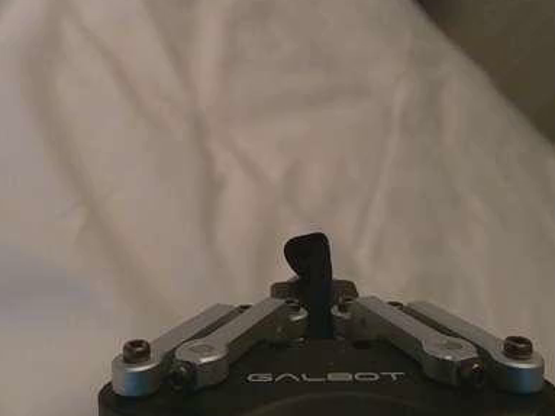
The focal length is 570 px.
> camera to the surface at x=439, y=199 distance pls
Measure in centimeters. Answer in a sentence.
Seen from the camera, the surface at x=439, y=199 lies at a depth of 52.4 centimeters.
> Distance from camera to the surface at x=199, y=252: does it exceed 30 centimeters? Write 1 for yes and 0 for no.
0
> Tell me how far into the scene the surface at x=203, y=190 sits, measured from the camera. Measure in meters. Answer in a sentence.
The camera is separated from the surface at x=203, y=190 by 0.288 meters.
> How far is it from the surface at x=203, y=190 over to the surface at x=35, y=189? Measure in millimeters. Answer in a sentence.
The vector from the surface at x=203, y=190 to the surface at x=35, y=189 has a length of 87 millimeters.
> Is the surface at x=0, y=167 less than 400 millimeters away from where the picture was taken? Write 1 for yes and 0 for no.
1
